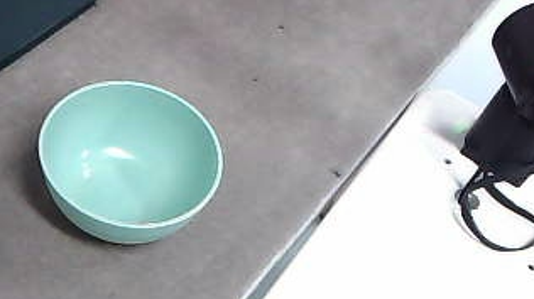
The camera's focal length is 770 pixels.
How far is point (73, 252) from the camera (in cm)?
50.6
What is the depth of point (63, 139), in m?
0.51
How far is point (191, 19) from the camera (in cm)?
66.1
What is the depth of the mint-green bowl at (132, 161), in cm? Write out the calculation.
Actual size ~ 11.5 cm
Edges: (68, 217), (184, 101)
Apparent size = sqrt((184 - 68)**2 + (217 - 101)**2) = 164 px
Distance from the camera = focal length * actual size / apparent size = 770 * 11.5 / 164 = 54.0 cm
